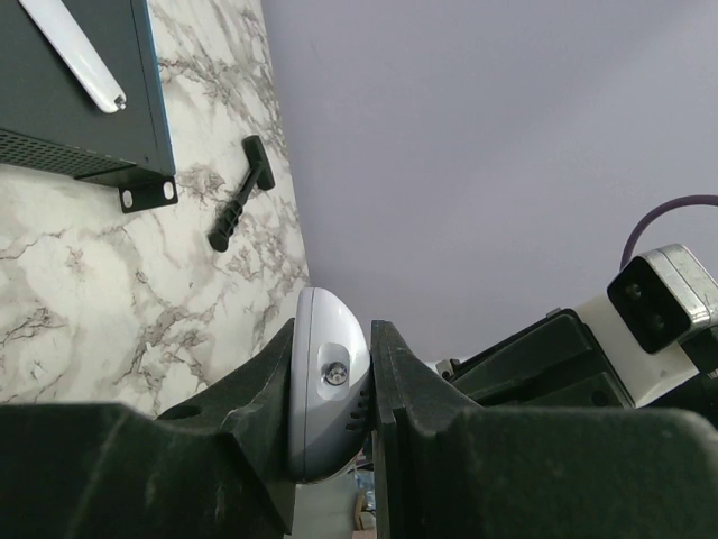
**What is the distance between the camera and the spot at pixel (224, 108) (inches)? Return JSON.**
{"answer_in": 20.7}

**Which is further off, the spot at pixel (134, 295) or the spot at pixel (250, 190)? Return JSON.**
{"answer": "spot at pixel (250, 190)"}

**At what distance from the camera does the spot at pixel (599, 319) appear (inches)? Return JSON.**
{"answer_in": 9.2}

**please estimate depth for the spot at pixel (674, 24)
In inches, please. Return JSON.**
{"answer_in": 27.8}

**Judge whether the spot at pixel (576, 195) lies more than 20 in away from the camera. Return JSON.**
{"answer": true}

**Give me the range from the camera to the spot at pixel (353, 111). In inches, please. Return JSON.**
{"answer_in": 31.0}

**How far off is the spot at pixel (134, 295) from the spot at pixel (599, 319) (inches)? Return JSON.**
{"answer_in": 11.8}

